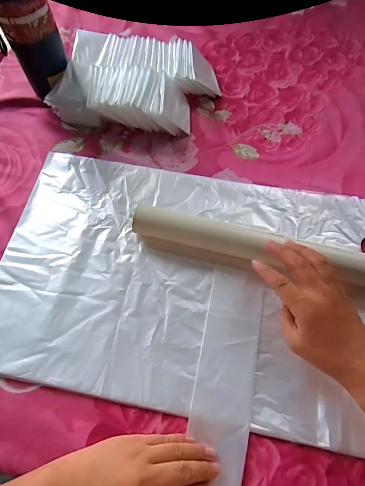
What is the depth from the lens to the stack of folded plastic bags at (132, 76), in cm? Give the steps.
Opposite edges: (60, 78), (221, 95)
Actual size across the view ~ 26.7 cm
Size in pixels = sqrt((221 - 60)**2 + (95 - 78)**2) = 162 px
Focal length ~ 290 px
Depth = focal length * actual size / size in pixels = 290 * 26.7 / 162 = 47.8 cm
